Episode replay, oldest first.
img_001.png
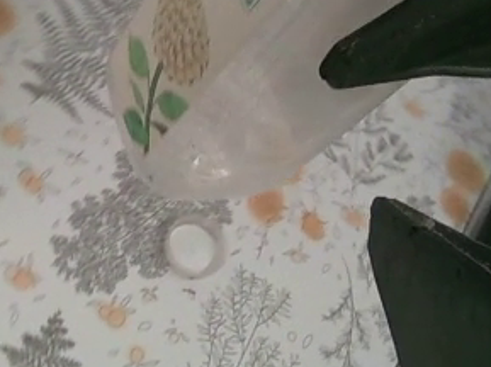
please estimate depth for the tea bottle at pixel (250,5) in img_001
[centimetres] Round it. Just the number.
15
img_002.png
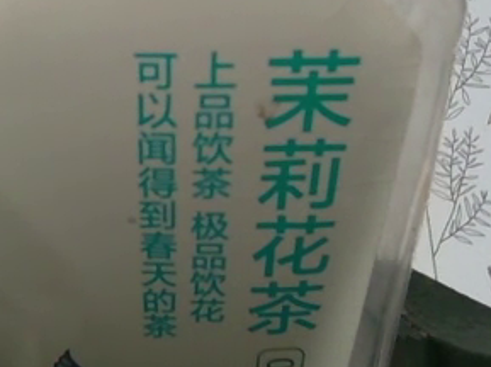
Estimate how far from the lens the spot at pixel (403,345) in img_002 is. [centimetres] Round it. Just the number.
8
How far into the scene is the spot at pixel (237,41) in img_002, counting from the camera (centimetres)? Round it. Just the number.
5
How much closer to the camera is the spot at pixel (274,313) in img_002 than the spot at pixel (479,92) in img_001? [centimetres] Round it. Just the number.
59
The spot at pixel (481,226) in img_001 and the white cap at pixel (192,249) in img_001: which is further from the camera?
spot at pixel (481,226) in img_001
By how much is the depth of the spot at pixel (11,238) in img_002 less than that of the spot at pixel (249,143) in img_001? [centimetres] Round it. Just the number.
12
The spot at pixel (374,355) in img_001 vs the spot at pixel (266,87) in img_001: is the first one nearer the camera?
No
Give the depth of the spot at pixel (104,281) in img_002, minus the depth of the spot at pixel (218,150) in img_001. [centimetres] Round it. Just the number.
-12
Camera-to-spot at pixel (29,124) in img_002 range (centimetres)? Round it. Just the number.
5
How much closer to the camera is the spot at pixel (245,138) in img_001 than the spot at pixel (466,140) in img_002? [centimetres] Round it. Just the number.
15
